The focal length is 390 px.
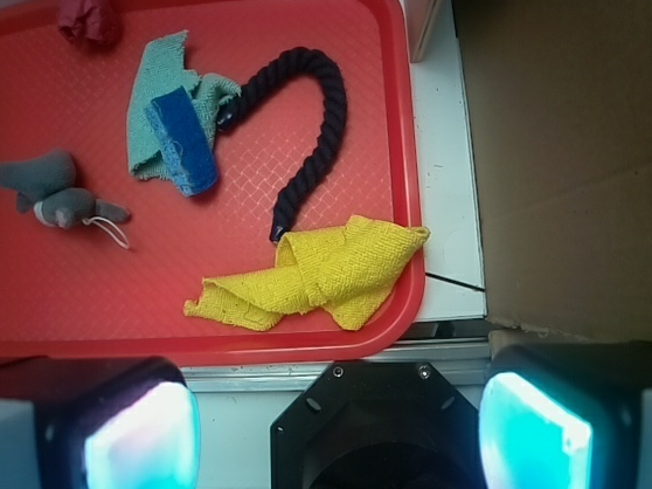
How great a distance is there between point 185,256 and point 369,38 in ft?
0.812

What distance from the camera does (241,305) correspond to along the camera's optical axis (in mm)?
310

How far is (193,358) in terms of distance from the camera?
301 millimetres

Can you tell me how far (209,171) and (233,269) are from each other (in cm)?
8.2

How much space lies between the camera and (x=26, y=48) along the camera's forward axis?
0.329 meters

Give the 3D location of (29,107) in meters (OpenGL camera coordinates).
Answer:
(-0.268, 0.124, -0.326)

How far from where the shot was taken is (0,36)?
33.1 cm

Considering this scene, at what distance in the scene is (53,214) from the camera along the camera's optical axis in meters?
0.291

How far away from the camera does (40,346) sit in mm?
309

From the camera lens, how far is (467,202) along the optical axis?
1.061ft

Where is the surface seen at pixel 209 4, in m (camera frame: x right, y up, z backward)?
(-0.104, 0.215, -0.332)

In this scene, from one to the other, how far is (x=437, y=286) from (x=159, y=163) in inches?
10.06

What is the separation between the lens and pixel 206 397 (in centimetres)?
32.0

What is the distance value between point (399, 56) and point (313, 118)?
0.288 feet

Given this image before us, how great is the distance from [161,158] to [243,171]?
7.0cm

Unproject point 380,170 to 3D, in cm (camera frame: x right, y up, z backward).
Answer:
(4.6, 6.3, -32.6)

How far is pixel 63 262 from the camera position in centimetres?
31.8

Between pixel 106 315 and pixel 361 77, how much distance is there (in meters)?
0.296
